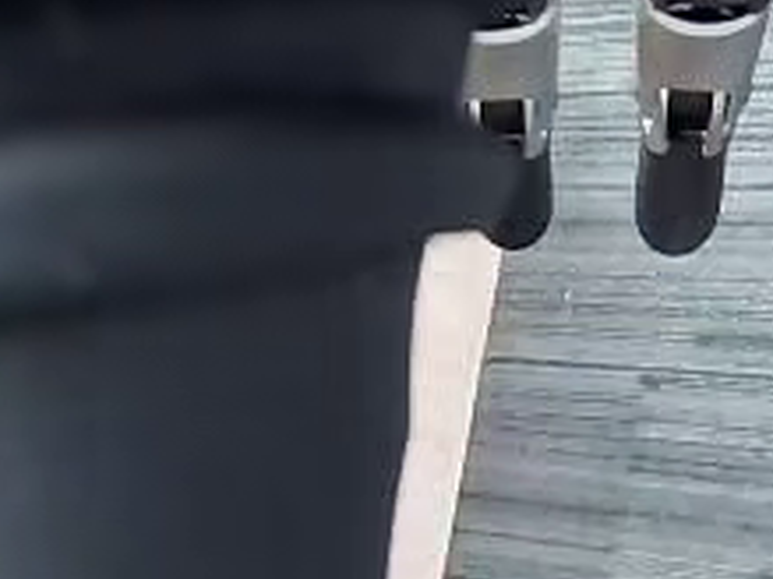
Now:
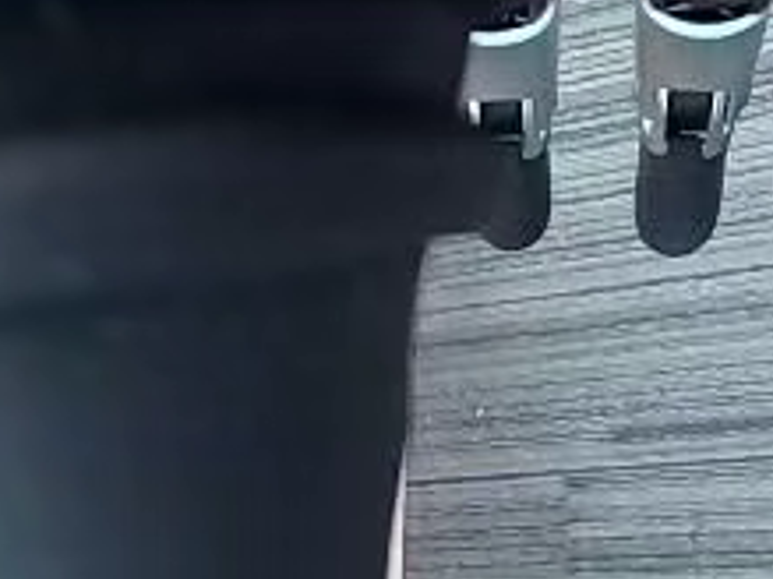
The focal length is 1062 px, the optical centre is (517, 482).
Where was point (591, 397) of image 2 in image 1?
[680, 296]
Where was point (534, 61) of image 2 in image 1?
on the gripper
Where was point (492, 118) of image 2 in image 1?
on the gripper
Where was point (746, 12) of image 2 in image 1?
on the gripper
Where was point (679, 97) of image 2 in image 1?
on the gripper
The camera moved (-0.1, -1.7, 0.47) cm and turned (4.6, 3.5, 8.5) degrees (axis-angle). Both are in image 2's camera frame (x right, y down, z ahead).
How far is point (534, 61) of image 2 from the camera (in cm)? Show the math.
Same point in image 1: it moves with the camera, so can't triangulate
Estimated depth ≈ 13.6 cm
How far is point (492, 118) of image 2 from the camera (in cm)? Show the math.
Same point in image 1: it moves with the camera, so can't triangulate
Estimated depth ≈ 14.5 cm
